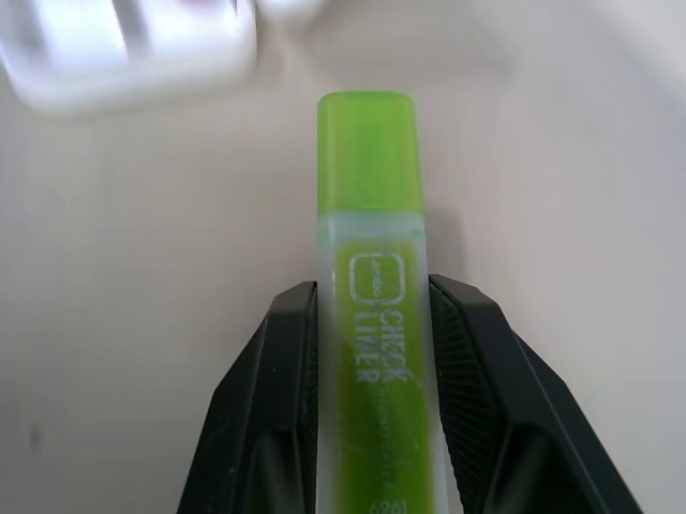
the spot at pixel (343, 326) distance to camera (millimetres)	82
estimated depth of the spot at pixel (322, 280) (millimetres)	88
range to the spot at pixel (440, 465) (millimetres)	79
the spot at pixel (308, 494) range from camera (millimetres)	67
straight-line distance the spot at pixel (343, 326) to the spot at pixel (308, 494) (millimetres)	29
the spot at pixel (254, 80) camera depth (millimetres)	140
farthest of the spot at pixel (572, 413) and the spot at pixel (393, 290)	spot at pixel (393, 290)
